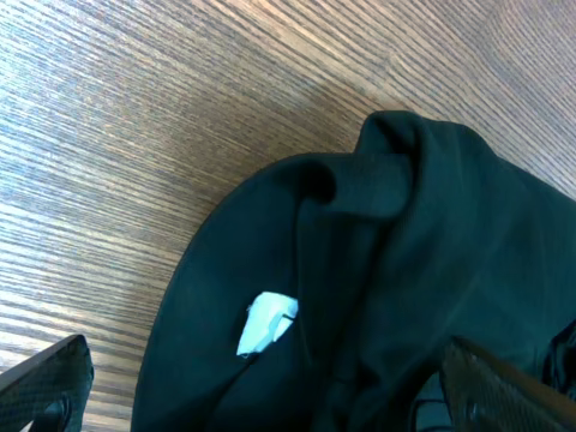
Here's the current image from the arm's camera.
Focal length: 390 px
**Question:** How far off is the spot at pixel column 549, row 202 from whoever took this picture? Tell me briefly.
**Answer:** Along the camera's viewing axis, the spot at pixel column 549, row 202 is 21cm out.

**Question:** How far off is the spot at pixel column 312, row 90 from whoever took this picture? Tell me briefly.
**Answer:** Along the camera's viewing axis, the spot at pixel column 312, row 90 is 15cm out.

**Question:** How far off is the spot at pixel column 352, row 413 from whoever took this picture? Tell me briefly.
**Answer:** Along the camera's viewing axis, the spot at pixel column 352, row 413 is 18cm out.

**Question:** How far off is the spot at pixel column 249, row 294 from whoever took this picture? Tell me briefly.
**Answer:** Along the camera's viewing axis, the spot at pixel column 249, row 294 is 16cm out.

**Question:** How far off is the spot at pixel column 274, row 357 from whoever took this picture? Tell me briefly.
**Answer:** Along the camera's viewing axis, the spot at pixel column 274, row 357 is 17cm out.

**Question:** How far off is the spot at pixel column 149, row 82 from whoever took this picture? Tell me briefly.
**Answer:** Along the camera's viewing axis, the spot at pixel column 149, row 82 is 13cm out.

